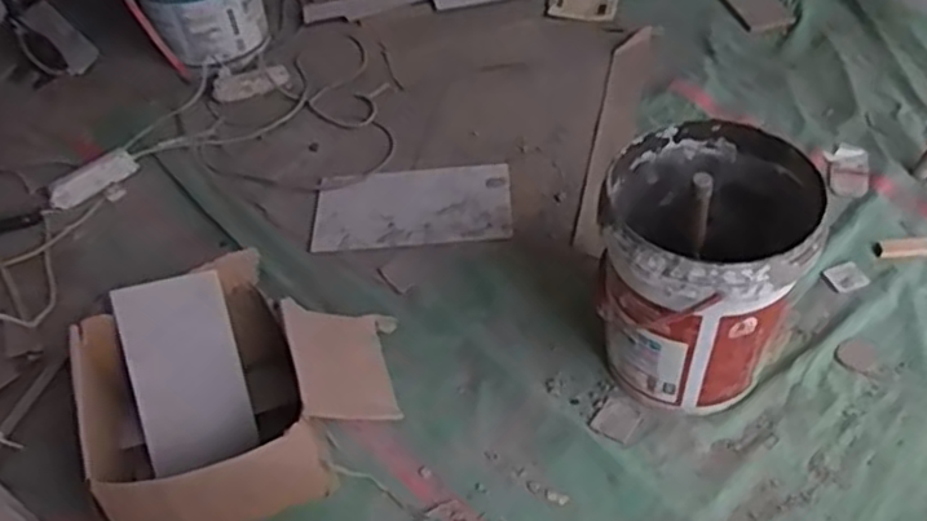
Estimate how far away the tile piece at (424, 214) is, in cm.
161.2
